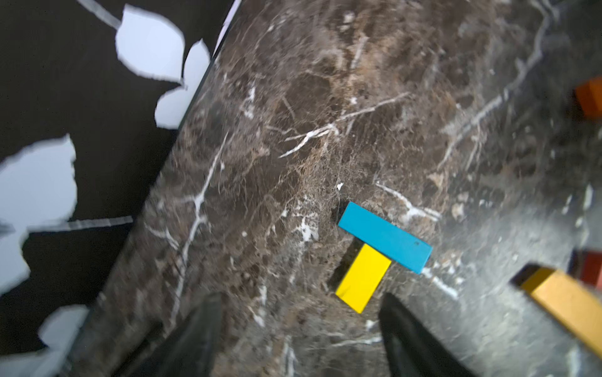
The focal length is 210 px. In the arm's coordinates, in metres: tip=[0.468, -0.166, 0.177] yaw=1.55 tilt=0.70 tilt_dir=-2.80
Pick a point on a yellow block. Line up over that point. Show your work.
Yellow block: at (362, 278)
Where the gripper would land: (335, 254)
Error right in the picture ≈ 0.029 m
Error up in the picture ≈ -0.019 m
Picture right, in the arm's axes = (cos(yaw), sin(yaw)) = (cos(1.55), sin(1.55)) = (0.021, 1.000)
Picture up, in the arm's axes = (-sin(yaw), cos(yaw)) = (-1.000, 0.021)
Move = error right * picture right + error up * picture up = 0.029 * (0.021, 1.000) + (-0.019) * (-1.000, 0.021) = (0.020, 0.029) m
Goal = tip + move = (0.468, -0.166) + (0.020, 0.029) = (0.488, -0.137) m
Length of the move = sqrt(0.020^2 + 0.029^2) = 0.035 m
Already lined up (within 0.02 m)? 0.035 >= 0.02, so no
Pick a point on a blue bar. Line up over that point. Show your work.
Blue bar: at (385, 236)
Where the gripper would land: (335, 254)
Error right in the picture ≈ 0.054 m
Error up in the picture ≈ 0.020 m
Picture right, in the arm's axes = (cos(yaw), sin(yaw)) = (cos(1.55), sin(1.55)) = (0.021, 1.000)
Picture up, in the arm's axes = (-sin(yaw), cos(yaw)) = (-1.000, 0.021)
Move = error right * picture right + error up * picture up = 0.054 * (0.021, 1.000) + 0.020 * (-1.000, 0.021) = (-0.019, 0.054) m
Goal = tip + move = (0.468, -0.166) + (-0.019, 0.054) = (0.449, -0.112) m
Length of the move = sqrt((-0.019)^2 + 0.054^2) = 0.057 m
Already lined up (within 0.02 m)? 0.057 >= 0.02, so no
